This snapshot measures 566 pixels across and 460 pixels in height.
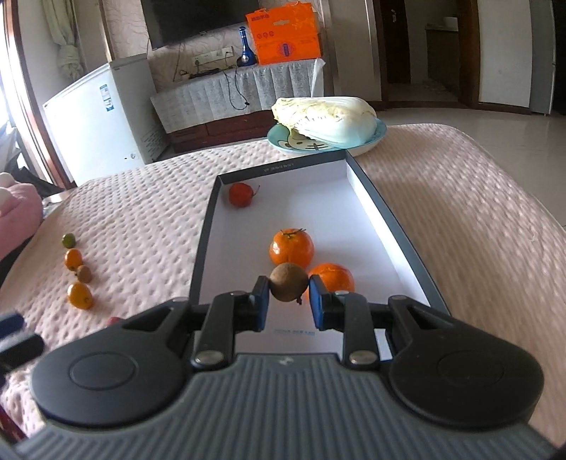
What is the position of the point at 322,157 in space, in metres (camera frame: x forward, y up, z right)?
(0.329, 0.076, 0.044)

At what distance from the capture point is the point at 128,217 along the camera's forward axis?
0.372 m

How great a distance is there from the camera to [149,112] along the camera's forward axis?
1698 mm

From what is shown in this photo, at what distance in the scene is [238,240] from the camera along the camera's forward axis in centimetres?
28.4

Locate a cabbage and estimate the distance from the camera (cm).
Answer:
(325, 119), 38.1 cm

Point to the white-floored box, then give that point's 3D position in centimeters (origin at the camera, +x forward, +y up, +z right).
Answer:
(368, 212), at (27.7, 0.5, 8.7)

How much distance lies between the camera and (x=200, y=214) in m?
0.342

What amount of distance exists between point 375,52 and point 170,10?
64.63 inches

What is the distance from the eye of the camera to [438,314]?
0.233 ft

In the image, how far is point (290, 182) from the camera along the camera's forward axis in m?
0.339

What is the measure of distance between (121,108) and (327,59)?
152.6 centimetres

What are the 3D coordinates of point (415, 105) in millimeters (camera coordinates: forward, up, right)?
(2075, 1039, 1179)

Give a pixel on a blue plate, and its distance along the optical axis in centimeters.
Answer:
(379, 136), 37.8 centimeters

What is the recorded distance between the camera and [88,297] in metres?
0.229

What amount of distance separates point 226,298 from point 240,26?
2125 millimetres

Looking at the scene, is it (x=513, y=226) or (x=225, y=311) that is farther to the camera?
(x=513, y=226)

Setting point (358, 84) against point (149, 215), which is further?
point (358, 84)

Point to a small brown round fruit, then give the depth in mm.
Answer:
[288,281], 131 mm

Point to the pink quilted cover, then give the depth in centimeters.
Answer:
(142,226), 34.5 centimeters

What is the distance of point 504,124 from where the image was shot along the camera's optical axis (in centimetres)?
165.0

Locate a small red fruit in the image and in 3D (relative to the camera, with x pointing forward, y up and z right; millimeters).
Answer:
[241, 194], at (322, 28, -57)

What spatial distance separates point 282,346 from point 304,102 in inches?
14.84

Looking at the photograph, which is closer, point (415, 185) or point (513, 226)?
point (513, 226)
